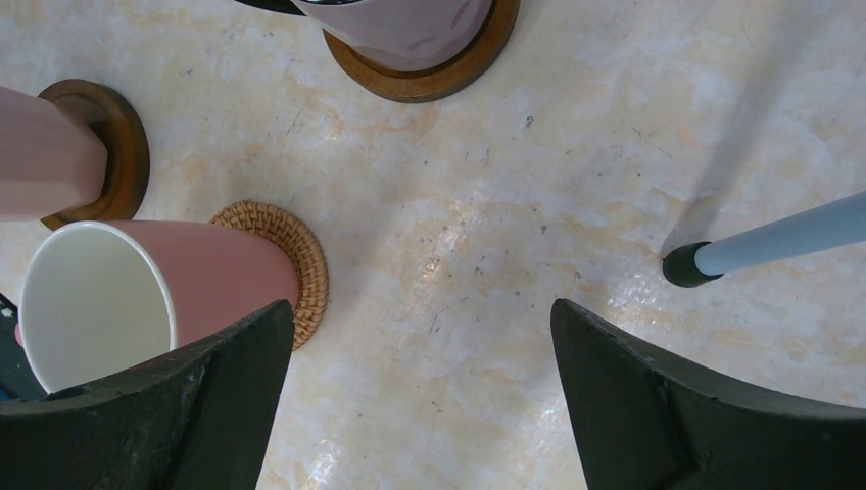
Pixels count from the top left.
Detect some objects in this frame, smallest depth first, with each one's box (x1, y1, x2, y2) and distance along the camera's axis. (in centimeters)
light blue pole: [694, 192, 866, 277], 12.2 cm
pink cup: [238, 0, 492, 71], 18.2 cm
pink cup: [19, 222, 299, 392], 20.3 cm
round wooden coaster: [324, 0, 520, 103], 23.0 cm
pink cup: [0, 87, 107, 222], 25.8 cm
woven rattan coaster: [210, 201, 329, 350], 26.7 cm
round wooden coaster: [39, 80, 150, 230], 29.1 cm

